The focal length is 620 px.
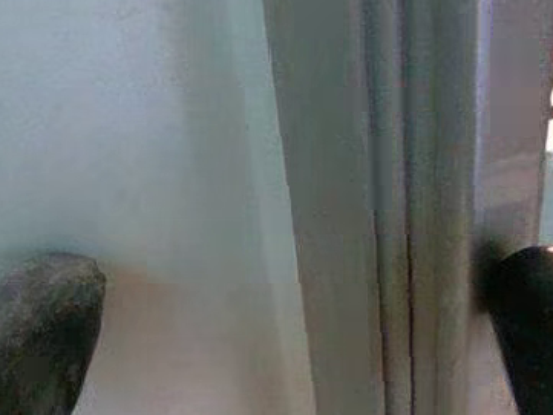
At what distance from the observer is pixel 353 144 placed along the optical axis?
85 mm

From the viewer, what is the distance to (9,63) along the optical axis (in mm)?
90

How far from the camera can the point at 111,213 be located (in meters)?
0.10

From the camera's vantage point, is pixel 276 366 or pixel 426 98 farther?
pixel 276 366

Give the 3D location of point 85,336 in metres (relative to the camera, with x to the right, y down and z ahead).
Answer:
(-0.029, 0.019, 0.090)

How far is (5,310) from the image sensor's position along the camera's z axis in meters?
0.07

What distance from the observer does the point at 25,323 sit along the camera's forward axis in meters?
0.07

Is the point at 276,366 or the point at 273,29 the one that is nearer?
the point at 273,29

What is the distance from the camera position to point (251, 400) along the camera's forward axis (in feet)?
0.37

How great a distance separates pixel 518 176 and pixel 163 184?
54 mm

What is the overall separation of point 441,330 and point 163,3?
6.3cm

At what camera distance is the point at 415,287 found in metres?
0.09

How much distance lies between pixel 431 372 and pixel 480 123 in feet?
0.13

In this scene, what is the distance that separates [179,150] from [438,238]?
4.0 cm

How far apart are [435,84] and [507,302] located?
36mm

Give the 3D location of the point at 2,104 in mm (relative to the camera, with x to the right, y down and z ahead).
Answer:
(-41, -15, 92)

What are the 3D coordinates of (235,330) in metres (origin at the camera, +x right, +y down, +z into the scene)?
(-0.007, 0.021, 0.105)

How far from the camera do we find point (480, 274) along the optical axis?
0.312 ft

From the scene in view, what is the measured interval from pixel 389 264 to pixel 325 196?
14 millimetres

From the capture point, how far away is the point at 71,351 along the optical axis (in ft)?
0.28
